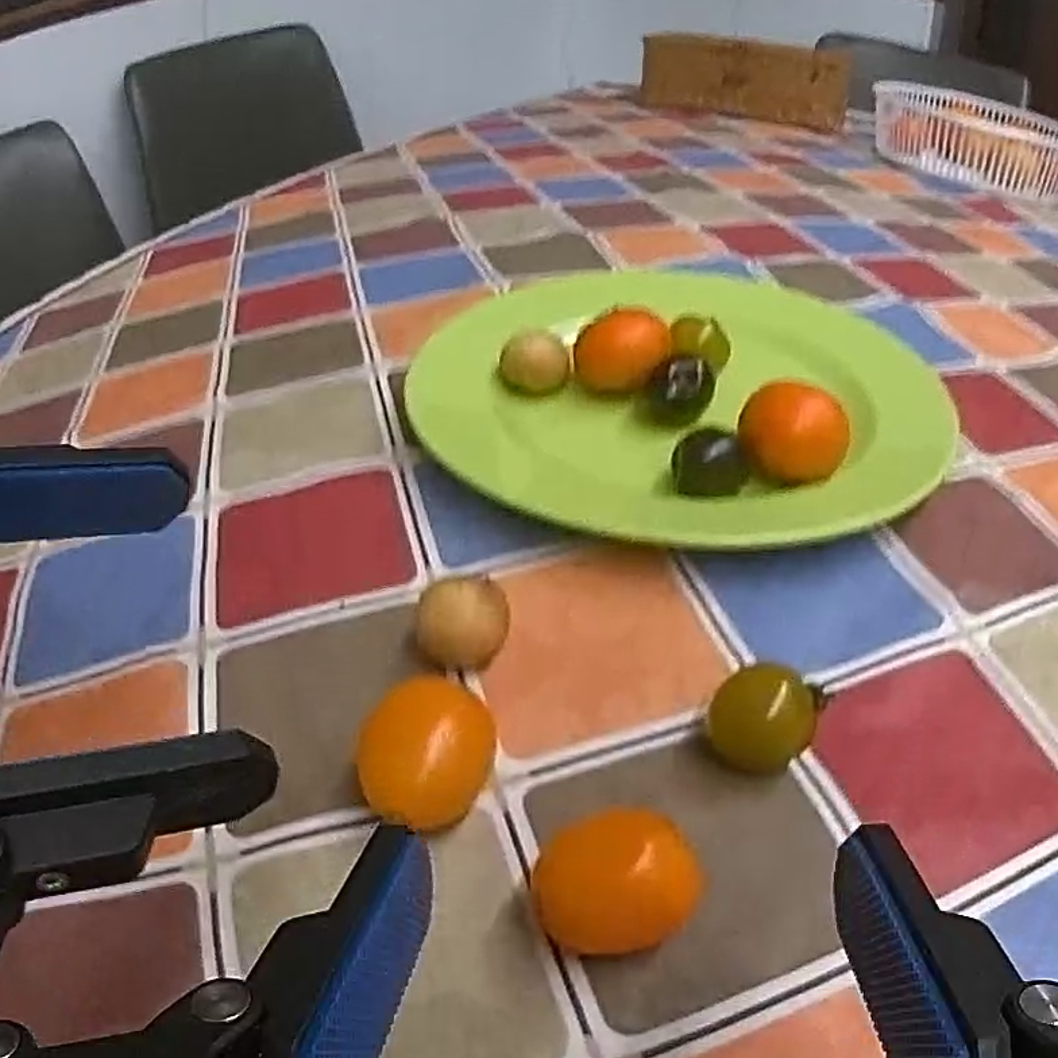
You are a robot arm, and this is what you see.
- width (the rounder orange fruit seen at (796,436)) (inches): 1.5
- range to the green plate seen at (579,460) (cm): 29.9
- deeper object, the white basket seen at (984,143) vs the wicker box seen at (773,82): wicker box
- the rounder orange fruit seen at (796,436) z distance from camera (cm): 27.2
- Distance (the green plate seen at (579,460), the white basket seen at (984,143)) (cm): 70.8
